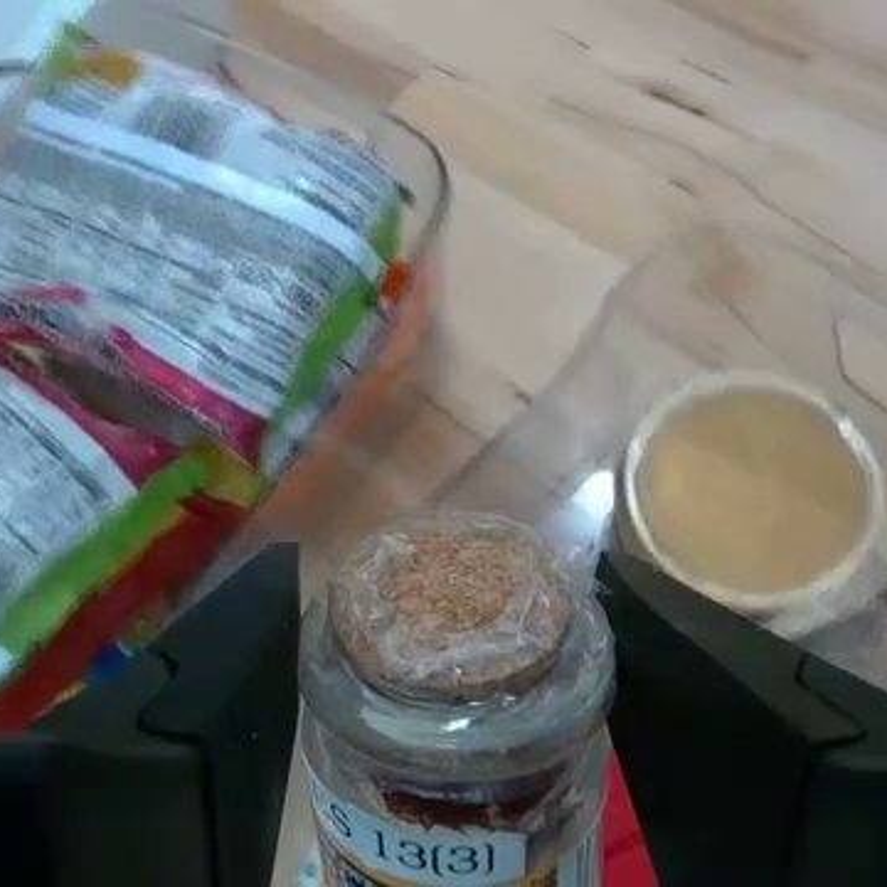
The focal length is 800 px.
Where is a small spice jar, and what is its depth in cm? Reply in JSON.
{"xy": [457, 639], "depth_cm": 8.8}
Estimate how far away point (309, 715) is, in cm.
8.8
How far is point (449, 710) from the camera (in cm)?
8.3
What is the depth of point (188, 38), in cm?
41.1
